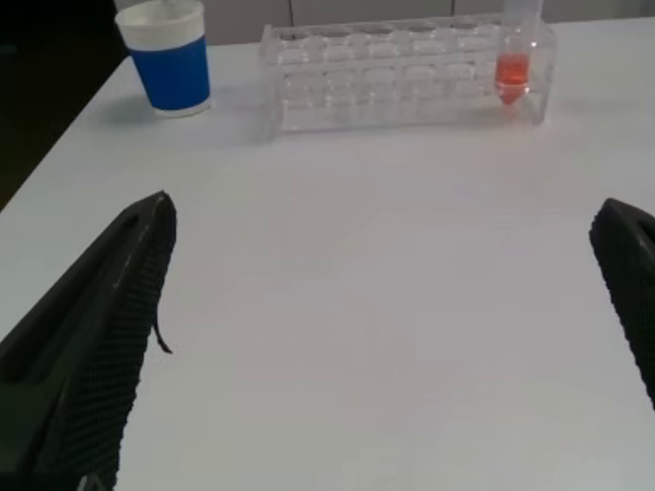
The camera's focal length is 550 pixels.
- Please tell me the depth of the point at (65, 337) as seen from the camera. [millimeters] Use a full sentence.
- Looking through the camera, the point at (65, 337) is about 84 mm away.
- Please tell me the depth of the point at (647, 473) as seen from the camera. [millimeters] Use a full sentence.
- Looking through the camera, the point at (647, 473) is about 233 mm away.
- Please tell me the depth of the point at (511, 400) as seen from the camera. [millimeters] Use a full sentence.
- Looking through the camera, the point at (511, 400) is about 264 mm away.
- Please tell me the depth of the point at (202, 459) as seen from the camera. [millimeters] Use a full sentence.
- Looking through the camera, the point at (202, 459) is about 254 mm away.
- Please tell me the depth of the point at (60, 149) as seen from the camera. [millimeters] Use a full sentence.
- Looking through the camera, the point at (60, 149) is about 488 mm away.
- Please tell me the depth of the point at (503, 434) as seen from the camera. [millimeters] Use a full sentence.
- Looking through the camera, the point at (503, 434) is about 251 mm away.
